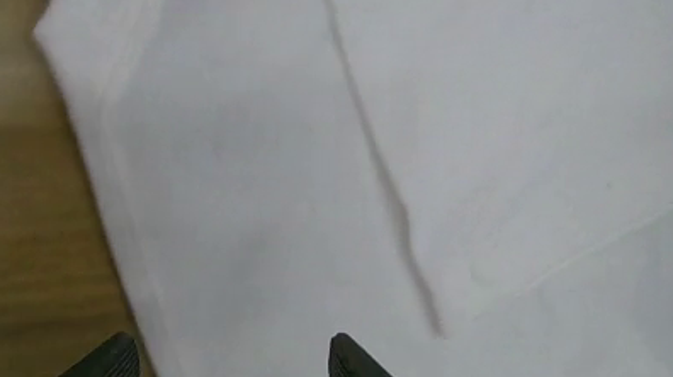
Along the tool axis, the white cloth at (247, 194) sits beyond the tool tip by 7 centimeters.
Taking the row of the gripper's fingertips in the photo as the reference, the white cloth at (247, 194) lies above it.
